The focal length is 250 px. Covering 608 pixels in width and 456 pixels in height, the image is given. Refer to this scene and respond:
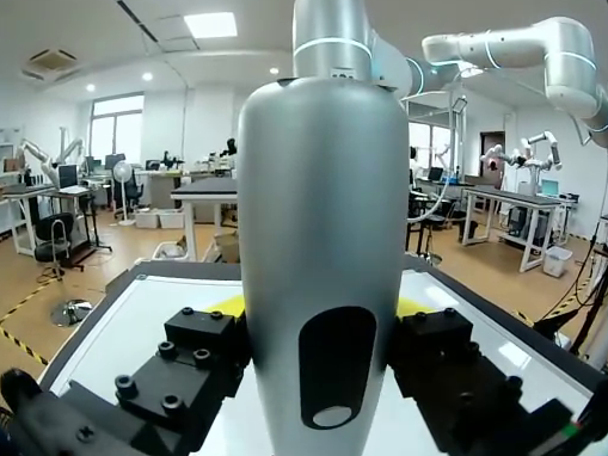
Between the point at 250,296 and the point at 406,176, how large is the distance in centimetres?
6.5

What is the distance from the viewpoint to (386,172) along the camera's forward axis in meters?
0.068

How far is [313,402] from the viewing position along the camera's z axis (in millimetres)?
78

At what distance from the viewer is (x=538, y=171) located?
7.496ft

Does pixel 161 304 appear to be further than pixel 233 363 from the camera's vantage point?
Yes

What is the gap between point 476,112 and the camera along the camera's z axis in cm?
450.3

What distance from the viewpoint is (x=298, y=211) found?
0.067m

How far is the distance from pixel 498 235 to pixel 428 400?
4.101 meters

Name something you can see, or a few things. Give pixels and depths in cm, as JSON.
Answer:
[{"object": "probe", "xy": [323, 283], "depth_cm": 7.0}]

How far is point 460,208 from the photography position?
3804mm

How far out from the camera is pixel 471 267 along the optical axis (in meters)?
2.173

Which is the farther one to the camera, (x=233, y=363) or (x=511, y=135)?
(x=511, y=135)

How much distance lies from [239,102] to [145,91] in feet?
7.351

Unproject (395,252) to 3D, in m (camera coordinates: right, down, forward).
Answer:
(0.029, 0.008, 0.076)

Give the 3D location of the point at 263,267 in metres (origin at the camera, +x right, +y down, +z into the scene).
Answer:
(-0.012, 0.012, 0.075)

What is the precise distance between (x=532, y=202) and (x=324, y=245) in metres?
2.893

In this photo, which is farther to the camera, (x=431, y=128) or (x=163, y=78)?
(x=431, y=128)

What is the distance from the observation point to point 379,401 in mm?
199
